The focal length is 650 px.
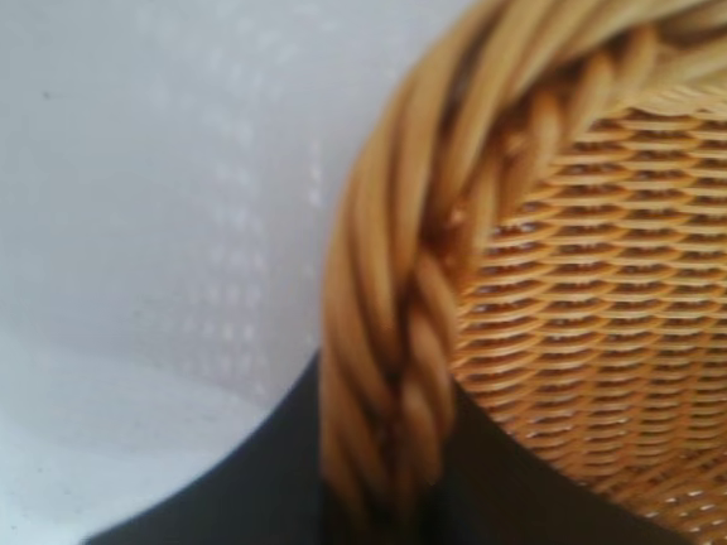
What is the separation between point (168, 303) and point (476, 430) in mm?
102

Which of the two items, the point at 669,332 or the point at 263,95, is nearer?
the point at 263,95

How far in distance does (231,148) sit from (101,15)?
37mm

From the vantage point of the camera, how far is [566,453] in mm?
194

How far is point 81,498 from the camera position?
7.22 inches

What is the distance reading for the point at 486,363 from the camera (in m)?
0.17

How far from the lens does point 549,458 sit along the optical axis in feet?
0.63

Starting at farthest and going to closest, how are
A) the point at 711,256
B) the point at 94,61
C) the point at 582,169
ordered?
the point at 711,256 > the point at 582,169 > the point at 94,61

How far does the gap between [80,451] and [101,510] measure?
22 millimetres

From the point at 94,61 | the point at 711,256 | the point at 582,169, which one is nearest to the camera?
the point at 94,61

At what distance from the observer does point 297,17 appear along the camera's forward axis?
0.14 m

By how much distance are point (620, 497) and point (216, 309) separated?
13.4 cm

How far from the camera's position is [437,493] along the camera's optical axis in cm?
7.5

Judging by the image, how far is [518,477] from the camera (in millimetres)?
73

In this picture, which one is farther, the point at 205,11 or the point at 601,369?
the point at 601,369

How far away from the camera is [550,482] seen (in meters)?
0.07

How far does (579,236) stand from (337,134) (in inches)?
2.67

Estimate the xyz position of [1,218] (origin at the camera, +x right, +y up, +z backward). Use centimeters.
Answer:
(-7.9, 1.2, -14.5)

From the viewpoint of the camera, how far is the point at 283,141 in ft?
0.51

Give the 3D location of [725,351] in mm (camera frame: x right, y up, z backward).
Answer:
(111, -24, -199)

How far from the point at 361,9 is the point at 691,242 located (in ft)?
0.36

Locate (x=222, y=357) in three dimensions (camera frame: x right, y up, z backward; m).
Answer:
(-0.038, -0.023, -0.177)

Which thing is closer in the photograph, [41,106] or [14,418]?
[41,106]
